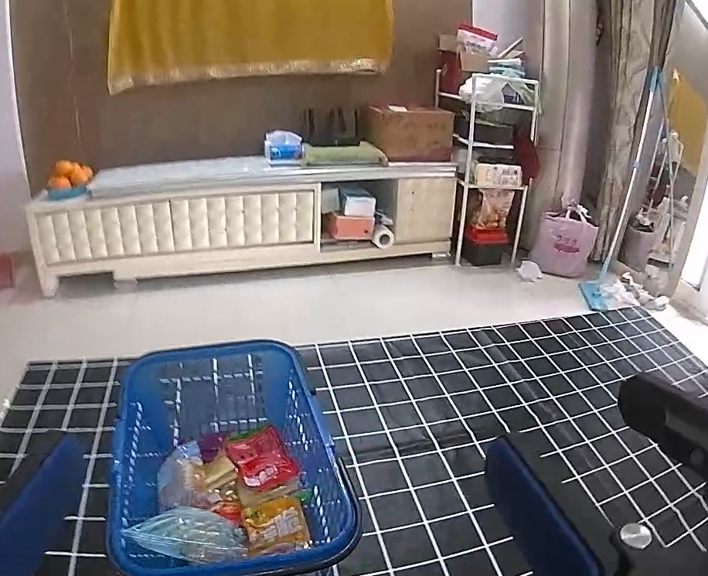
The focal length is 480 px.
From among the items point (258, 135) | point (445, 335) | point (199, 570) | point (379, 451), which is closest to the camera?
point (199, 570)

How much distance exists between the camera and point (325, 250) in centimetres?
184.1

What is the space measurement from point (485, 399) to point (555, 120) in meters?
1.64

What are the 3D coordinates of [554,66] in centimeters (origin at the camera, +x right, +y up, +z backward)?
(88.0, 92.1, -173.0)

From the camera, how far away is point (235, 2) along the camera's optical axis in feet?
5.07

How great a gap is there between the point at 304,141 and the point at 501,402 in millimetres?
1532

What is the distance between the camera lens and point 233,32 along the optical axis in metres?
1.60

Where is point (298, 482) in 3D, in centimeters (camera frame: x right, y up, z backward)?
(-4.7, -17.9, -40.9)

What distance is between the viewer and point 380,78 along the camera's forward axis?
1.90 meters

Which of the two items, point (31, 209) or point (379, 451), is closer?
point (379, 451)

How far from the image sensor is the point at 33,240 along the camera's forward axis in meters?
1.47

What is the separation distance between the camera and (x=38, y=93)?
1.52m

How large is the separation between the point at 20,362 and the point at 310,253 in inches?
44.28

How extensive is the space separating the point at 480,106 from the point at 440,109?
22.3 cm

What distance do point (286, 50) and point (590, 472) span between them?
174.5 cm

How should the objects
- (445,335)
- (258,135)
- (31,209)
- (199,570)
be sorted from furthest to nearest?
(258,135) → (31,209) → (445,335) → (199,570)

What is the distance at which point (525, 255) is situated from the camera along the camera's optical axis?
2.05 m

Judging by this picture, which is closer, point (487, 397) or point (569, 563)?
point (569, 563)

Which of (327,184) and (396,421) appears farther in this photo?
(327,184)

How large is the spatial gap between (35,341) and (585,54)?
2416 millimetres

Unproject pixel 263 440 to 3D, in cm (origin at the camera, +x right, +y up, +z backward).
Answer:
(-9.0, -15.7, -46.5)

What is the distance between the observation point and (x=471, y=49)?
1794 millimetres

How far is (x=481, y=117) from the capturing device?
1743mm
